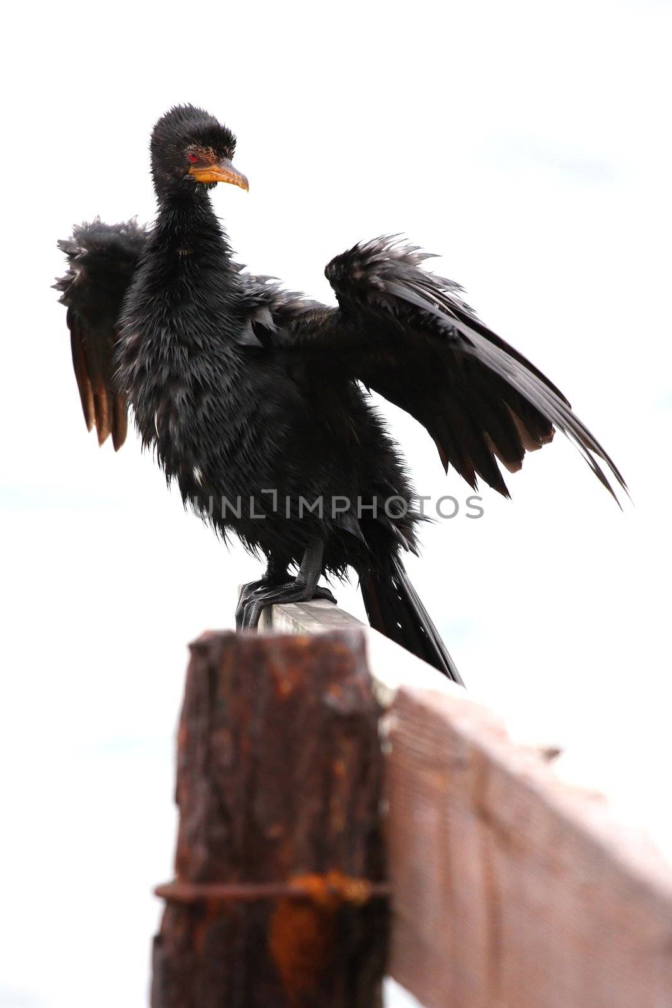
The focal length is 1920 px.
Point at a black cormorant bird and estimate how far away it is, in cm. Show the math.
Pixel: (294, 387)
Opposite edges: (77, 230), (613, 492)
Span in the image = √((613 − 77)² + (492 − 230)²) = 597 px
Actual span ≈ 40.0 cm
Depth = focal length × actual span / span in the image = 1920 × 40.0 / 597 = 128.6 cm
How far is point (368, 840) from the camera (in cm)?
75.7
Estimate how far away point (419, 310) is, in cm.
113.4
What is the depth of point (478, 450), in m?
1.225
